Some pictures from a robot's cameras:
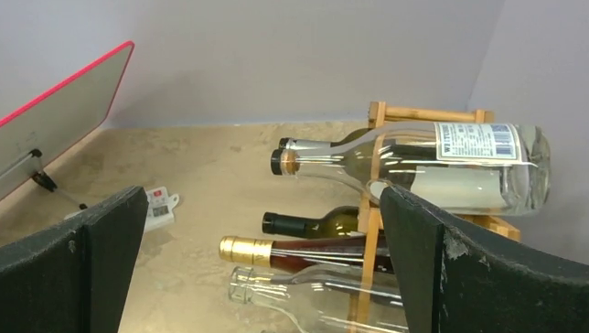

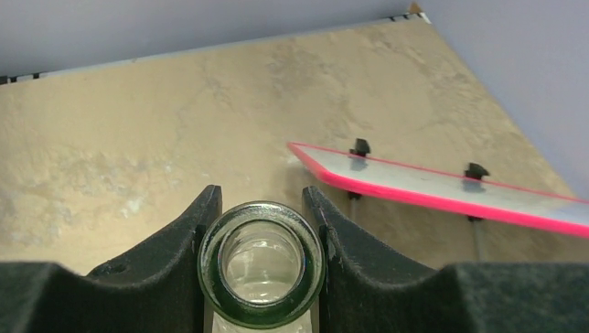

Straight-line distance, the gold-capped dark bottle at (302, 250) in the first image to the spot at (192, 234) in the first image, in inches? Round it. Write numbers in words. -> Ten inches
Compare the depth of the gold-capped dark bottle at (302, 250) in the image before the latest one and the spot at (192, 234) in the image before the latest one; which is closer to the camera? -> The gold-capped dark bottle at (302, 250) in the image before the latest one
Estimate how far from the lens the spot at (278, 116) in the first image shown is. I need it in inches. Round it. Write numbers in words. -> Thirty-one inches
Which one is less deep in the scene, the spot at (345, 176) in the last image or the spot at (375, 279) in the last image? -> The spot at (375, 279) in the last image
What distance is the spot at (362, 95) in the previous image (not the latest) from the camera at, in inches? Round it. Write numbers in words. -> Thirty inches
